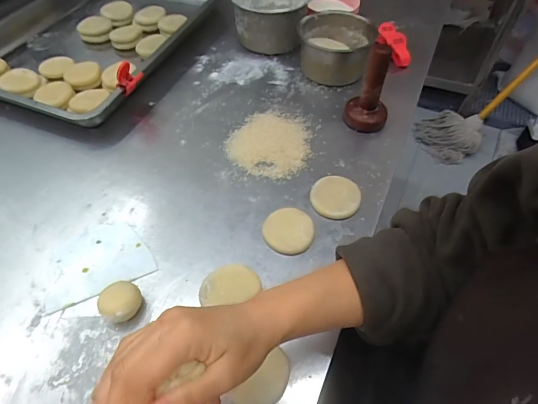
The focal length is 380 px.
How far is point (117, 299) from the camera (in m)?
0.408
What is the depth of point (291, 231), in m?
0.472
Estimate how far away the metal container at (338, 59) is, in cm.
67.4
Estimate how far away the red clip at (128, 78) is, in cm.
59.3
